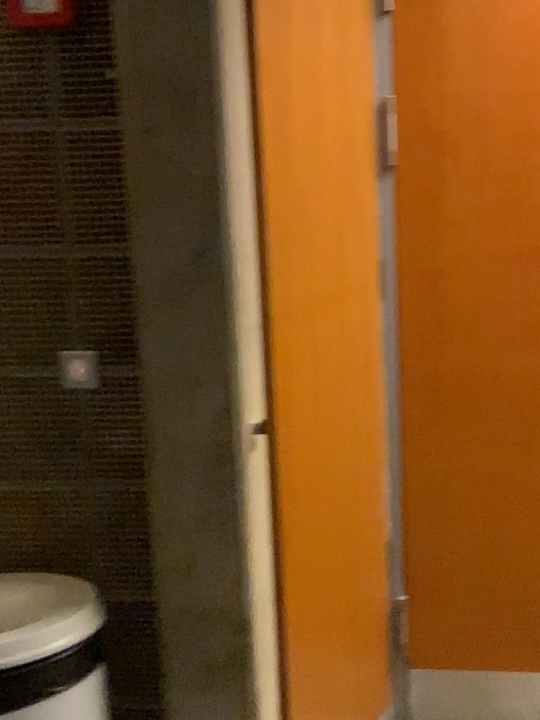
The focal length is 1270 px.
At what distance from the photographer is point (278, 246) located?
2655 millimetres

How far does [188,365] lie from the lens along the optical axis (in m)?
2.30

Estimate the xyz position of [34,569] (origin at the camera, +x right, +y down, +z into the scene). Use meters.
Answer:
(-0.51, 0.46, 2.80)

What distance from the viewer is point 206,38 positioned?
2182mm

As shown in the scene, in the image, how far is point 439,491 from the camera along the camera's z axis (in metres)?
3.21

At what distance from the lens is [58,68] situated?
2591 millimetres

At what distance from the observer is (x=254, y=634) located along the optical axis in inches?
100

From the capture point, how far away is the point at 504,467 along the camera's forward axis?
3.17 m

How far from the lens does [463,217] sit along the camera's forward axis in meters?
3.06

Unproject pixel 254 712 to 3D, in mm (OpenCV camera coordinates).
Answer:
(-31, 711, 2556)

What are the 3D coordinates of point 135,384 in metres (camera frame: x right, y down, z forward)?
(-0.28, 0.05, 2.65)

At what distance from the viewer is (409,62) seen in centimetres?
301
